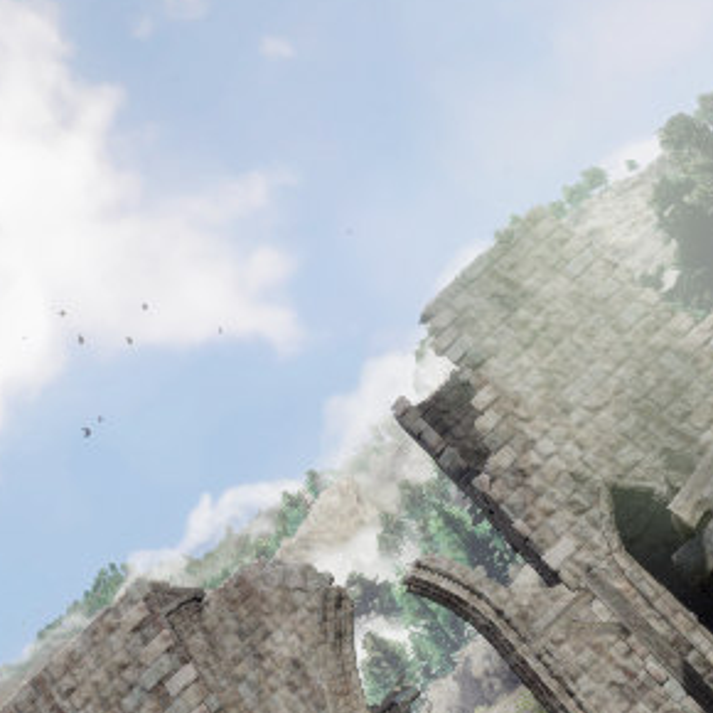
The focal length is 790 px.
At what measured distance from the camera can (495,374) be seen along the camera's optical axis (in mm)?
18818

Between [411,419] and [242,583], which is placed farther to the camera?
[411,419]

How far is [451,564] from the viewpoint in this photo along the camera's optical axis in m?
17.8

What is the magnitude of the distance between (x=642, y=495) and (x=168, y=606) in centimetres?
1052

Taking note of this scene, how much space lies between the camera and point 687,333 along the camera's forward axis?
18163 mm

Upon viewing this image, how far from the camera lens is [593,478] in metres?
17.7

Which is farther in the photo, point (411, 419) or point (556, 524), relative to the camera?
point (411, 419)

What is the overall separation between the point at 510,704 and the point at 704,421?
119 ft

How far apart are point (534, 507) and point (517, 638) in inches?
101

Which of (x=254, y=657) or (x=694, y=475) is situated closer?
(x=694, y=475)

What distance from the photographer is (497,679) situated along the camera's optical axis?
2455 inches

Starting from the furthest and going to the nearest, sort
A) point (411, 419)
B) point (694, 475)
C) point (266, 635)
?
point (411, 419)
point (266, 635)
point (694, 475)

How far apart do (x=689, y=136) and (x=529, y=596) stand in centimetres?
4386

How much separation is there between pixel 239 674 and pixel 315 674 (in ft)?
5.53

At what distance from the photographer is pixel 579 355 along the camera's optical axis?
1854 cm

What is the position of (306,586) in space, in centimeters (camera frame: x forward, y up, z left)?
(1818, -488, 118)

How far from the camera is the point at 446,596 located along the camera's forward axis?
17665 millimetres

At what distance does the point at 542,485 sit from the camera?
1783 centimetres

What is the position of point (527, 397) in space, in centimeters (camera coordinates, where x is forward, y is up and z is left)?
(1850, -77, -380)

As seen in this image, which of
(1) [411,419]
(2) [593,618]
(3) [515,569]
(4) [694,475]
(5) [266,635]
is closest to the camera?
(4) [694,475]

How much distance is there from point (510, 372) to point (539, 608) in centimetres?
494

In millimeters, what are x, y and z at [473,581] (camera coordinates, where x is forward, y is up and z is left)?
(17527, -4514, -2351)

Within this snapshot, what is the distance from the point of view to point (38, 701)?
59.9ft
